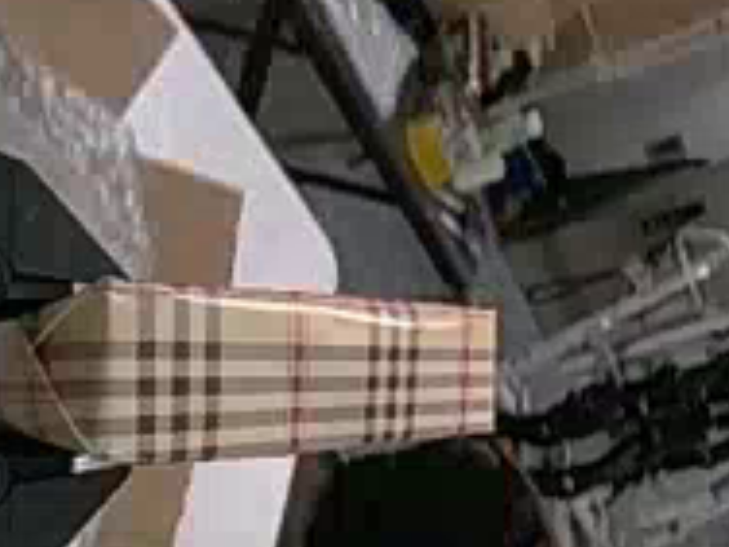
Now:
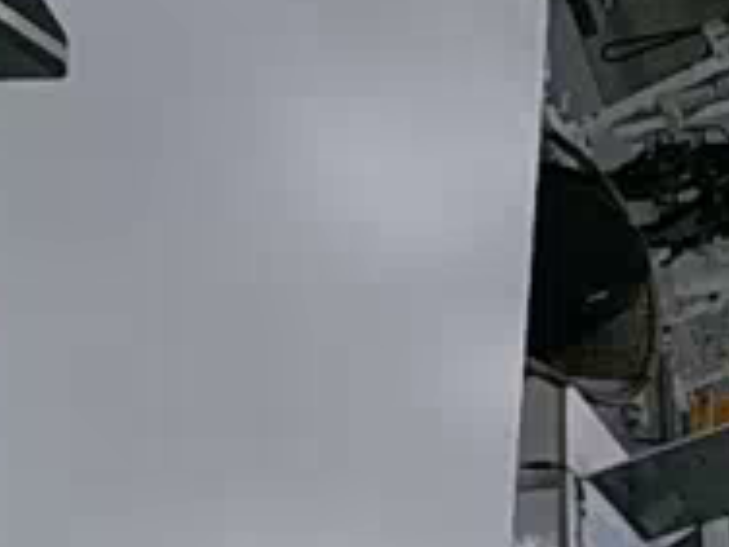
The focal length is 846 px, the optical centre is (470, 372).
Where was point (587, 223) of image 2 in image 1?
[465, 490]
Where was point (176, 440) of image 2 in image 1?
out of view
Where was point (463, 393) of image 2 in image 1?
out of view
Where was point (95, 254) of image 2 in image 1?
out of view
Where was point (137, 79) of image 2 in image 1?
out of view
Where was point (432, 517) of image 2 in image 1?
out of view
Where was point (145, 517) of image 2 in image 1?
out of view
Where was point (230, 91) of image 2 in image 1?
out of view
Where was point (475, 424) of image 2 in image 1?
out of view
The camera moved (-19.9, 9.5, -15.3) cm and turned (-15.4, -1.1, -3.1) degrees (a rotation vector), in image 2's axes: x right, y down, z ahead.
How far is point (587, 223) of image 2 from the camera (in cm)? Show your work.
Match in image 1: (465, 490)
Lens distortion: small
Corrected for the turn = (465, 490) rotated by (15.4, 1.1, 3.1) degrees = (481, 261)
Shift in x = 481 − 587 = -106 px
Pixels from centre = 481 − 470 = 11 px
Depth = (focal length × move right − pixels from centre × move ahead) / shift = (846 × (-19.9) − 11 × (-15.3)) / (-106) = (-16835.4 − (-168.3)) / (-106) = -16667.1 / (-106) = 157.2 cm
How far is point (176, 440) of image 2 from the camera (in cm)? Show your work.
Match in image 1: out of view, so can't triangulate
Depth ≈ 32.8 cm
